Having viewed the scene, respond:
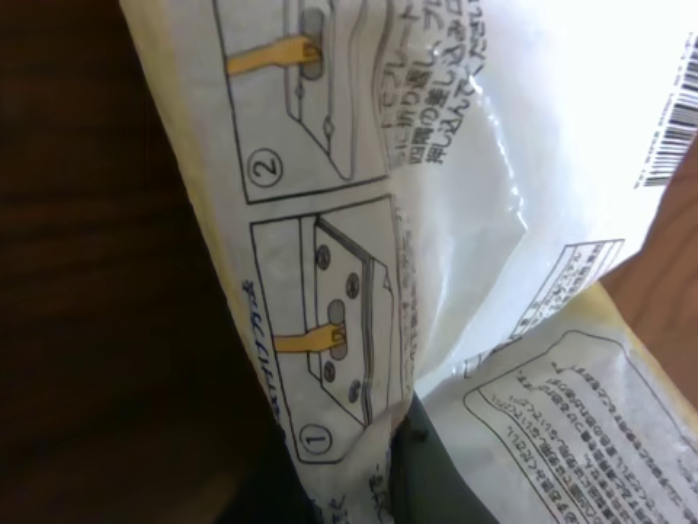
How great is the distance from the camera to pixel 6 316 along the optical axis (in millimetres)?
69

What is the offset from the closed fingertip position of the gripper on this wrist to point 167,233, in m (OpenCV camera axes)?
(-0.028, -0.039, -0.012)

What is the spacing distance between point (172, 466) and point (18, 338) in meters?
0.04

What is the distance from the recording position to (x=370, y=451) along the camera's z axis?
7.3 cm

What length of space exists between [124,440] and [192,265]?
32 millimetres

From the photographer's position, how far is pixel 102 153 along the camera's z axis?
0.246ft

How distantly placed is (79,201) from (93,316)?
1.9 cm

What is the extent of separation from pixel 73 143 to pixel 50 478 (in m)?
0.05

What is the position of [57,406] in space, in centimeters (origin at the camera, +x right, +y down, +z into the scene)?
(-4.7, 2.3, 7.4)

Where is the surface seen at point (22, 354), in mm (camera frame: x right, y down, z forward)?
(-50, 14, 70)

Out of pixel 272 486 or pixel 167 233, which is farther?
pixel 167 233

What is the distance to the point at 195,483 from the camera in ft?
0.29

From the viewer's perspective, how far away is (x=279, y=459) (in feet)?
0.22

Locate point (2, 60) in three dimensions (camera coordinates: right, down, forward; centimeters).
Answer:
(-5.0, -2.9, 6.6)

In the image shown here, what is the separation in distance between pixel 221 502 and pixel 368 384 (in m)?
0.05

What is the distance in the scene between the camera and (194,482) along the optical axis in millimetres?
89

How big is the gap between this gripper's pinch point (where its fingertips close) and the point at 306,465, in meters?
0.03

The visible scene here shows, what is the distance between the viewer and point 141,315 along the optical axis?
3.18 inches

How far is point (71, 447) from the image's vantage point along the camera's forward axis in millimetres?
75

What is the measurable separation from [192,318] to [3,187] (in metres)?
0.04

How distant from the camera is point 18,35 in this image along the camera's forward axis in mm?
67
